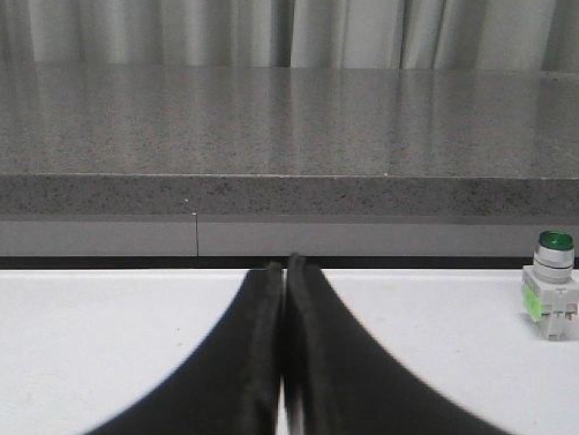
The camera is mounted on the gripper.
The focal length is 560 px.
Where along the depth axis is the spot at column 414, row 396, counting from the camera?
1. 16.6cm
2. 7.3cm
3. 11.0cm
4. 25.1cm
2. 7.3cm
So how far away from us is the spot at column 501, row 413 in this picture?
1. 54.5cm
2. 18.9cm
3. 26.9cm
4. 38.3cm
4. 38.3cm
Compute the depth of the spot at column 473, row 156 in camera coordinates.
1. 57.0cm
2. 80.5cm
1. 57.0cm
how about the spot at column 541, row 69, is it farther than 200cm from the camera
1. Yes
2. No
2. No
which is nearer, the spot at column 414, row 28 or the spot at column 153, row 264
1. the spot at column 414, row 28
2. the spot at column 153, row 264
2. the spot at column 153, row 264
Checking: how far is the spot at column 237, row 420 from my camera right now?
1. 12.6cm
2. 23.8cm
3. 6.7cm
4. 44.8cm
3. 6.7cm
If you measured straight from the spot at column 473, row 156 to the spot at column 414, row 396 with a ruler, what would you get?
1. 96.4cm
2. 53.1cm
2. 53.1cm
